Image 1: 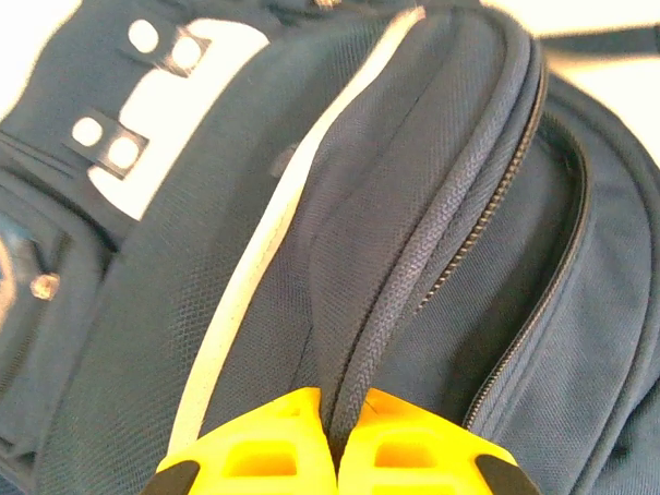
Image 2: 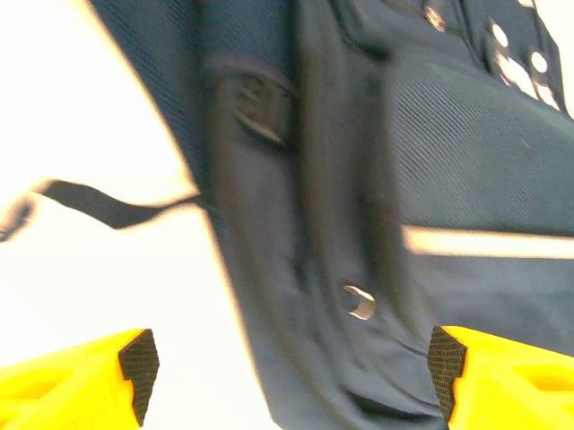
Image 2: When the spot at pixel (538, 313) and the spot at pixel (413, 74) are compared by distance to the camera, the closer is the spot at pixel (413, 74).
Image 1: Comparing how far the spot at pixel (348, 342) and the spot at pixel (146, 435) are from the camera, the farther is the spot at pixel (146, 435).
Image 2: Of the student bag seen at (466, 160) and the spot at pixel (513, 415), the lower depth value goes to the spot at pixel (513, 415).
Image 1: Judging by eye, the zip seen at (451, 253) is nine centimetres from the camera.
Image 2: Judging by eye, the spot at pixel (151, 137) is twenty-three centimetres from the camera.
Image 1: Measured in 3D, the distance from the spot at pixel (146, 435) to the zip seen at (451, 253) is eleven centimetres.
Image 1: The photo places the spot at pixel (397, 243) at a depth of eight centimetres.
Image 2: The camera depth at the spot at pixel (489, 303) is twenty-four centimetres.
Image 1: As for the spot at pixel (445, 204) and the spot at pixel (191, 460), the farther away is the spot at pixel (445, 204).
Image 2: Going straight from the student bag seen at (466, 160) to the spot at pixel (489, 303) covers ten centimetres.
